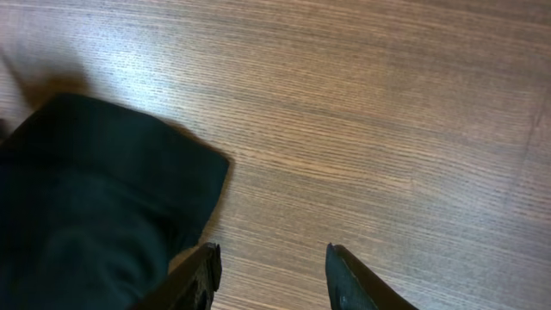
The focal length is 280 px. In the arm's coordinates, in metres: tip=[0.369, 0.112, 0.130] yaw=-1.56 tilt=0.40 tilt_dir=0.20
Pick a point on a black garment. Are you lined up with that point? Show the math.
Black garment: pixel (112, 182)
Spot straight below the gripper: (287, 189)
Error right in the image ≈ -0.157 m
Error up in the image ≈ 0.003 m
Image right, in the arm's axes = (cos(yaw), sin(yaw)) = (cos(-1.56), sin(-1.56)) = (0.011, -1.000)
Image up, in the arm's axes = (-sin(yaw), cos(yaw)) = (1.000, 0.011)
Move = error right × image right + error up × image up = -0.157 × (0.011, -1.000) + 0.003 × (1.000, 0.011) = (0.001, 0.157) m
New position = tip + move = (0.369, 0.112) + (0.001, 0.157) = (0.370, 0.269) m
Length of the move = √(0.001² + 0.157²) = 0.157 m
Lined up (within 0.02 m)? 0.157 ≥ 0.02, so no
